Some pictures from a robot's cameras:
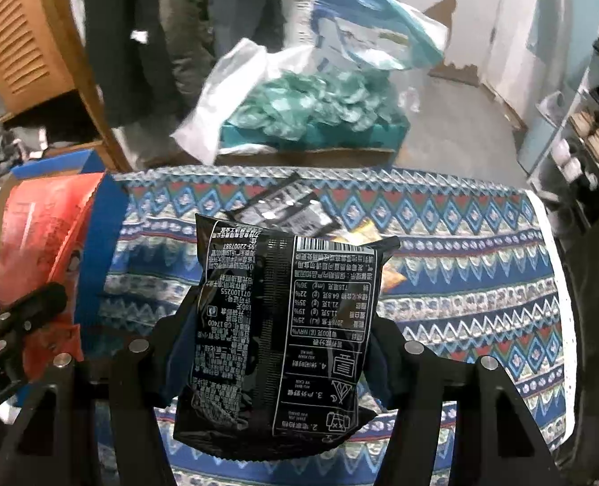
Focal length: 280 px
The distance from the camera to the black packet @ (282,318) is 9.4 centimeters.
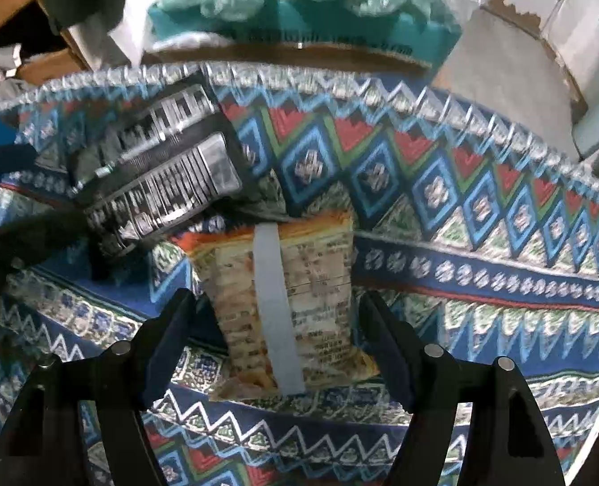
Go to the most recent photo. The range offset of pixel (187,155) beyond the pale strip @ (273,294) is 2.8 centimeters.
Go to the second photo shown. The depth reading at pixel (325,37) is 22.8 centimeters.
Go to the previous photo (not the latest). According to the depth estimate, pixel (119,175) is 35.8 centimeters from the camera.
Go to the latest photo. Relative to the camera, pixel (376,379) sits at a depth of 13.3 centimeters.
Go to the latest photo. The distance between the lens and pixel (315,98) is 13.6 centimeters.
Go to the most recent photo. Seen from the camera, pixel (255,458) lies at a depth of 12.3 centimeters.
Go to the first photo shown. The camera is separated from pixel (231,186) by 34.5 centimeters.
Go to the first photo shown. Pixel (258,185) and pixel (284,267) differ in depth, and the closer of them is pixel (284,267).
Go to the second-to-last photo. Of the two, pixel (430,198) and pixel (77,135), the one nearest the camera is pixel (430,198).
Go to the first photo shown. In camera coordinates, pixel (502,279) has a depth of 29.1 centimeters.
